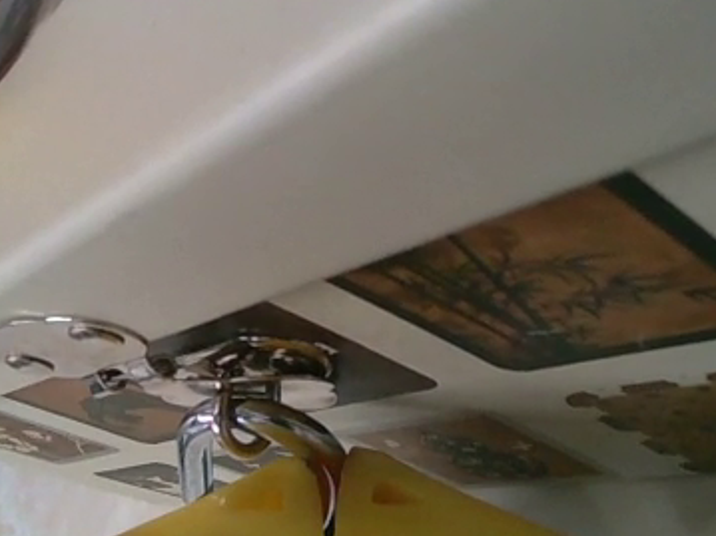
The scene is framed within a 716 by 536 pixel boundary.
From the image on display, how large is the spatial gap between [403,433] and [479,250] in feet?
0.17

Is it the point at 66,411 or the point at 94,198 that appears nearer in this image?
the point at 94,198

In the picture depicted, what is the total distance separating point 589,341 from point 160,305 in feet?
0.13

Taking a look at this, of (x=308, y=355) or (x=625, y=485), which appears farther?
(x=625, y=485)

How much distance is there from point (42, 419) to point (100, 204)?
2.95 inches

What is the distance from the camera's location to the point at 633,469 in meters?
0.10

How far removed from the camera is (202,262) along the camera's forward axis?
6.5 cm

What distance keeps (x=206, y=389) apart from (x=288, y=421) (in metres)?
0.01

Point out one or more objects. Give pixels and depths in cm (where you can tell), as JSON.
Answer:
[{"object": "thin metal ring", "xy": [302, 439]}, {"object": "thick silvery shackle", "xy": [194, 459], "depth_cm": 9.7}, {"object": "silvery hasp", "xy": [242, 361], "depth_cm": 8.8}]

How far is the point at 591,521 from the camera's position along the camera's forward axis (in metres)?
0.11

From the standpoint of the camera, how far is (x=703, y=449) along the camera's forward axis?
94 mm

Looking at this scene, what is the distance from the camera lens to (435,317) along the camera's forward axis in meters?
0.07

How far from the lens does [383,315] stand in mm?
75

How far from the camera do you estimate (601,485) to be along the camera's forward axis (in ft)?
0.37

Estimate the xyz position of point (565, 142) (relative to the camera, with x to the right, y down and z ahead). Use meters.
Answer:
(0.012, -0.007, 0.046)

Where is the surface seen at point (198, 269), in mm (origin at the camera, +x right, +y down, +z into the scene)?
(-14, 0, 66)

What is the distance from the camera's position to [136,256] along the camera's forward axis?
0.212 feet

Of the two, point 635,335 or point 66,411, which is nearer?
point 635,335
